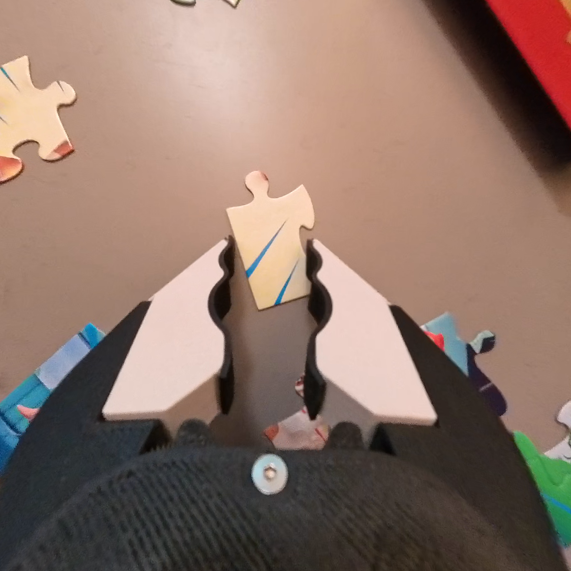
Query: How far does point (91, 199) lie from the point of view of this shot? (Unit: centimetres) Reply in plain English.
Result: The distance between the camera and point (91, 199) comes out to 15.0 cm.
Query: camera to point (153, 34) distance pls
(Unit: centimetres) Reply in plain English.
Result: Seen from the camera, point (153, 34) lies at a depth of 15.4 cm.
Query: What distance is point (8, 26) from the camera at? (Unit: centimetres) Reply in plain English.
Result: Seen from the camera, point (8, 26) lies at a depth of 14.6 cm.
Query: What depth does the camera see point (496, 401) at? (Unit: centimetres) Reply in plain English.
Result: Point (496, 401) has a depth from the camera of 16.9 cm.
Query: So how far away from us is point (265, 222) in this picture? (Unit: centimetres) Reply in plain English.
Result: Measured from the camera, point (265, 222) is 15.9 cm away.
Query: Report the depth value at point (94, 247). (Unit: centimetres) Reply in plain English.
Result: Measured from the camera, point (94, 247) is 15.0 cm away.
Query: What's the distance from my viewpoint to point (191, 207)? (Unit: centimetres) Reply in plain English.
Result: The distance from the camera to point (191, 207) is 15.5 cm.
